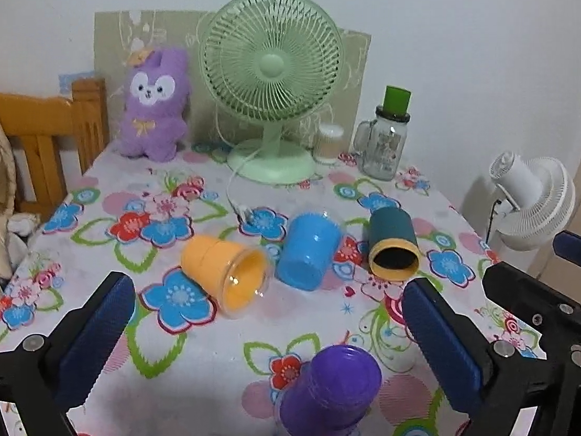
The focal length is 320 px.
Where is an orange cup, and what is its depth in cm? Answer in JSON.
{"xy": [223, 269], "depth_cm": 28.8}
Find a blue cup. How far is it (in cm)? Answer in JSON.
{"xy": [313, 241], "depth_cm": 35.2}
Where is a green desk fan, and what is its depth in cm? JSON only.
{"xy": [269, 51], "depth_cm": 42.9}
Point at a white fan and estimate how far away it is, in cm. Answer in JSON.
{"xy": [540, 193], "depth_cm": 63.2}
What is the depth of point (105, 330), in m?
0.083
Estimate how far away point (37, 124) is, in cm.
59.4
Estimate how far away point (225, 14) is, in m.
0.419
